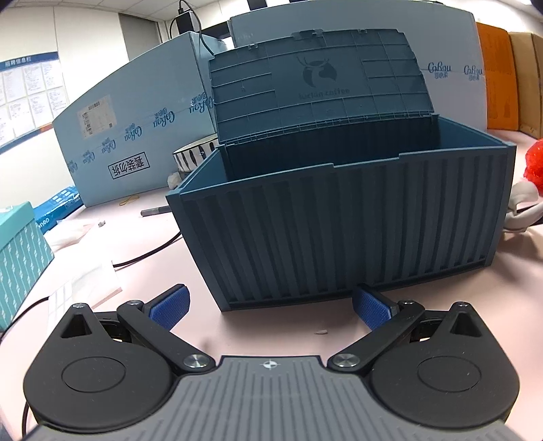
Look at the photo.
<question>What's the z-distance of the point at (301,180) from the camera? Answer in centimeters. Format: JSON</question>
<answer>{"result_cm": 11.9}</answer>
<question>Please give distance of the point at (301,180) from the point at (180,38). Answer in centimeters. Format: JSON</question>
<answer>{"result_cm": 37.6}</answer>
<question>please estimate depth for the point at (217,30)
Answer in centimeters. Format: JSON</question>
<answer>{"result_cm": 38.4}</answer>
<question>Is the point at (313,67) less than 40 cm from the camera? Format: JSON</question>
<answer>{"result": true}</answer>
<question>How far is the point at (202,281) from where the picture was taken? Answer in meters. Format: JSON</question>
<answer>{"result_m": 0.201}</answer>
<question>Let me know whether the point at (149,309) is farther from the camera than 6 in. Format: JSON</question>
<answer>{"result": false}</answer>
